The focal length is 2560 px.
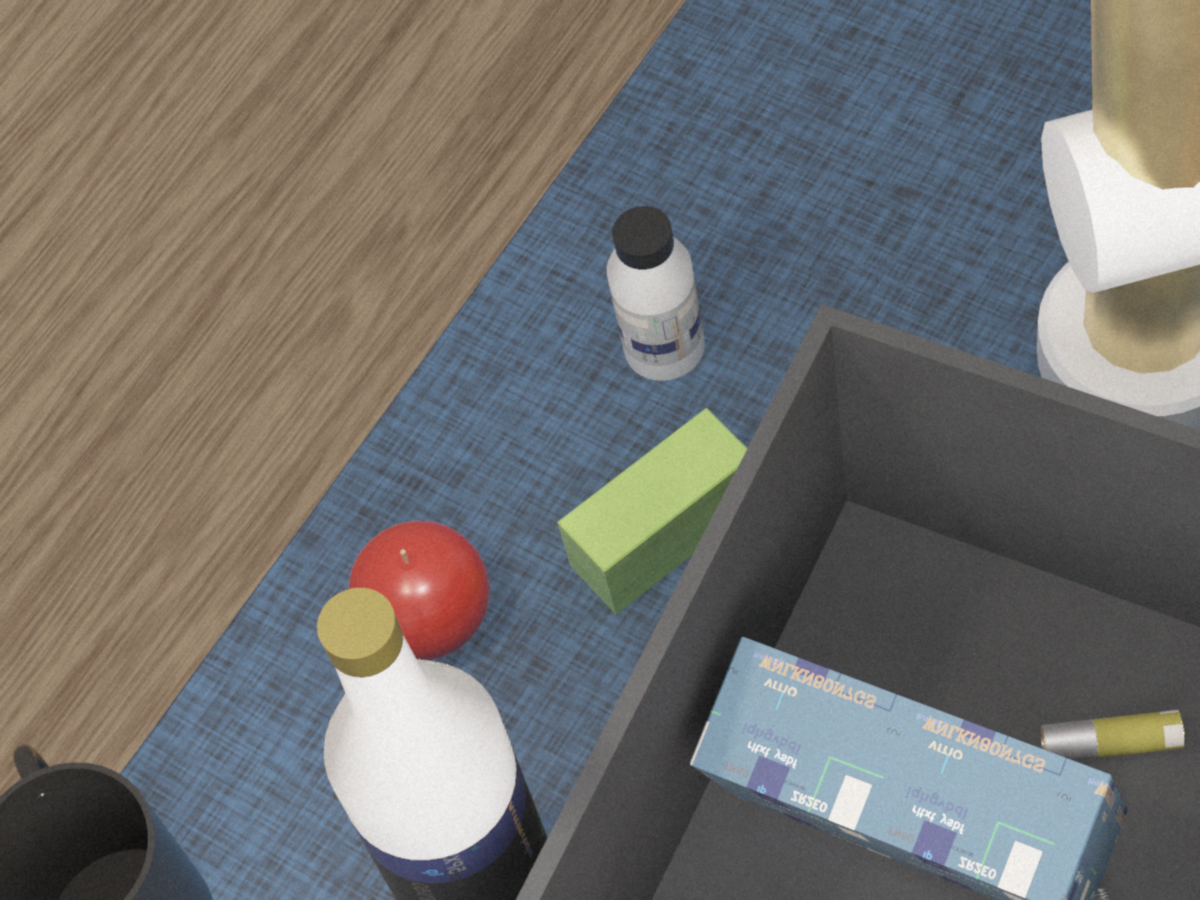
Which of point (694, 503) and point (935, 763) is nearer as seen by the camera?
point (935, 763)

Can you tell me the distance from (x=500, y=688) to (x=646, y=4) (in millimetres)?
1472

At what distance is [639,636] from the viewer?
129.0cm

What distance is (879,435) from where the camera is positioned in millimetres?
1235

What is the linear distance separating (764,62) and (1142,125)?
368mm

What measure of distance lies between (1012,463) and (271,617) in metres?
0.39

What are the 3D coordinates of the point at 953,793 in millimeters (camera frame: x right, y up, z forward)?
(152, -148, 1101)

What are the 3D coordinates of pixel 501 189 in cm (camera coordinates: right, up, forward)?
(-9.8, 25.9, 254.2)

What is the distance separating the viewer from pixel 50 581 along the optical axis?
2.38 meters

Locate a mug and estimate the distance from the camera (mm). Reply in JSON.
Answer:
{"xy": [86, 838], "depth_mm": 1240}

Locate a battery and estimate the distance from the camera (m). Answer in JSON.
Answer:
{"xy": [1114, 735], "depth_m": 1.210}

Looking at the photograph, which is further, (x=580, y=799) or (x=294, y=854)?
(x=294, y=854)

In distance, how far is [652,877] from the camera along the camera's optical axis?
1204mm

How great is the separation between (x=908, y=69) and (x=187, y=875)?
0.60 meters

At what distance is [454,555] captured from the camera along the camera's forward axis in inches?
49.59

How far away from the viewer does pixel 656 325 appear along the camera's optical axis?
1316 mm

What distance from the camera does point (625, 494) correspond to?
1275 mm

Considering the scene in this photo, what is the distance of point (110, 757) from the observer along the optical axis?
2.29 metres

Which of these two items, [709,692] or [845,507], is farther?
[845,507]
